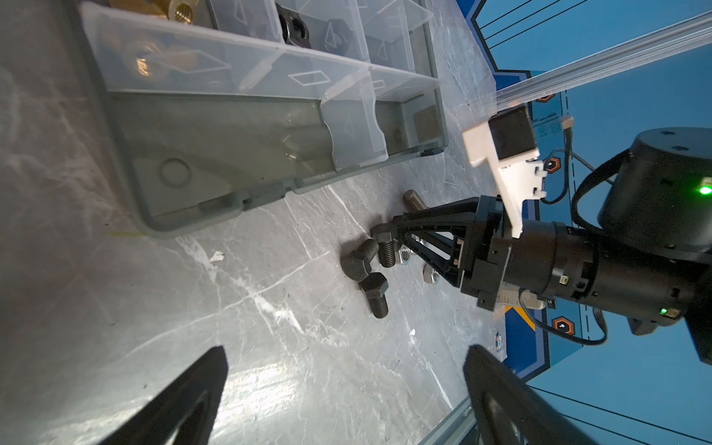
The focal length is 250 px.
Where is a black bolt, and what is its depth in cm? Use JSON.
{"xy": [357, 261], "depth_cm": 21.3}
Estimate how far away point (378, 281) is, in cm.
23.1
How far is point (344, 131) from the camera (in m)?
0.204
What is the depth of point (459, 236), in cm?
22.1
